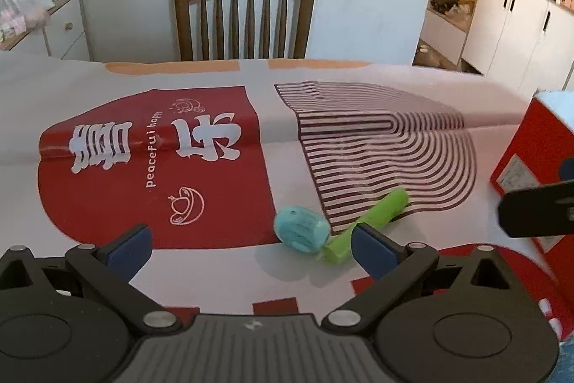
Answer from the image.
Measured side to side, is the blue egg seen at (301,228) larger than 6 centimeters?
Nope

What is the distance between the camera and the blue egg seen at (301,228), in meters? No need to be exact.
Approx. 0.20 meters

